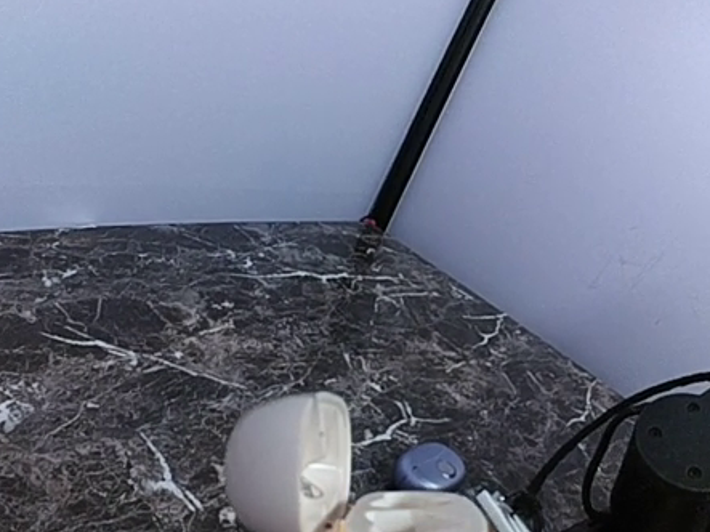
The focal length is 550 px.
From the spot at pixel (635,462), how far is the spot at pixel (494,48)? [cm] I'd say 83.7 cm.
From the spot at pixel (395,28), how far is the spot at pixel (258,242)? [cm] I'd say 39.5 cm.
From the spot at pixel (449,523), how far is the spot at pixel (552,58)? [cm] I'd say 90.8 cm.
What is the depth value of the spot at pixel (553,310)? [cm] That's 85.3 cm.
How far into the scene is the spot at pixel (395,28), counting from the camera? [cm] Around 79.7 cm.
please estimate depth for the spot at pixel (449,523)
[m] It's about 0.067 m away.
